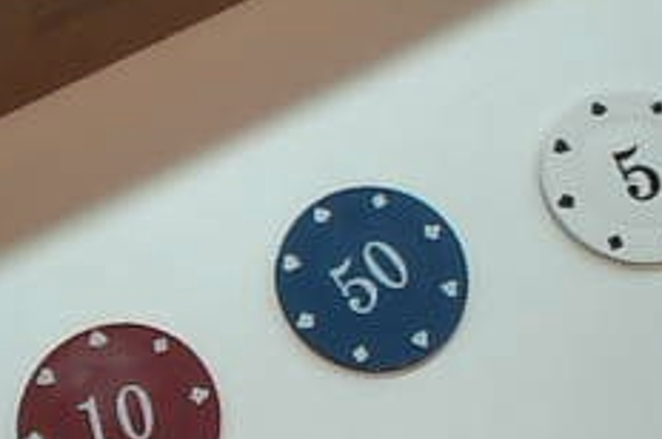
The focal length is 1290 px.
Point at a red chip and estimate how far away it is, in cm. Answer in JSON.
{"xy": [118, 409], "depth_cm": 24.8}
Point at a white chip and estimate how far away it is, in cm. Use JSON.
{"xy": [632, 166], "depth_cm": 27.0}
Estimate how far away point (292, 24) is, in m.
0.28
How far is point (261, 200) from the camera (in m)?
0.27
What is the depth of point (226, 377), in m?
0.25
